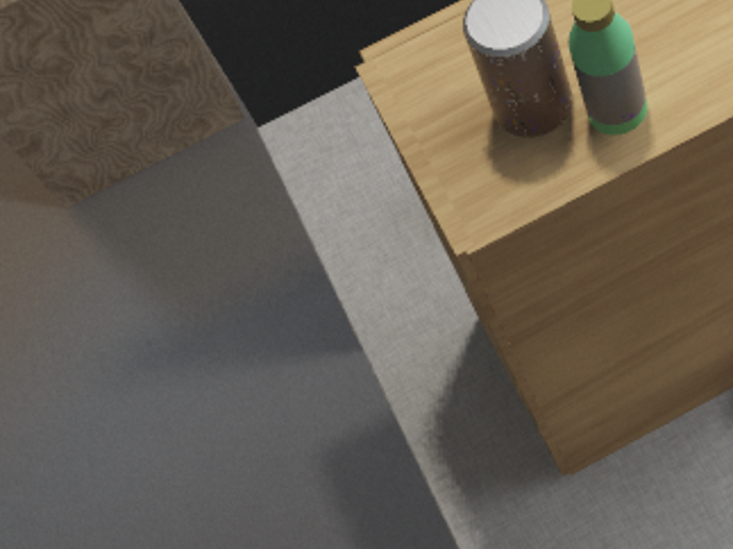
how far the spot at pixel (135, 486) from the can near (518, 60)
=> 1.86 m
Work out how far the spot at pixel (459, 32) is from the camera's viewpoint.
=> 1.32 m
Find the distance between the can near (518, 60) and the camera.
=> 1.15 m
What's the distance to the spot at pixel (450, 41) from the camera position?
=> 1.31 m
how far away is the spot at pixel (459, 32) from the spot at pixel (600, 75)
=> 0.19 m
